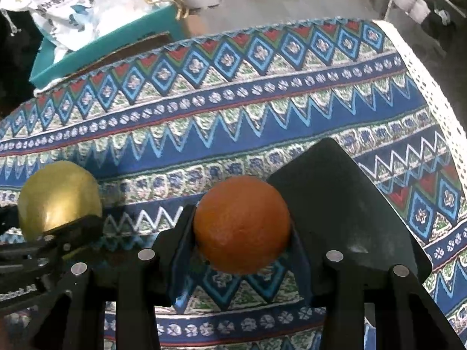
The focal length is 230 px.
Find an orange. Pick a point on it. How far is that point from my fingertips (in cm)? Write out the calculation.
Where the fingertips would meet: at (241, 217), depth ≈ 12.9 cm
Orange: at (242, 228), depth ≈ 8.8 cm
Forward = object depth − fingertip depth = 8.8 − 12.9 = -4.1 cm
Right of the fingertips ≈ 0.0 cm
Down from the fingertips ≈ -0.7 cm
Total distance = √(forward² + right² + down²) = √((-4.1)² + 0.0² + (-0.7)²) = 4.2 cm
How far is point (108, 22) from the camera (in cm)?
36.6
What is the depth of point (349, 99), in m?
0.214
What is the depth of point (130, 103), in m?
0.233
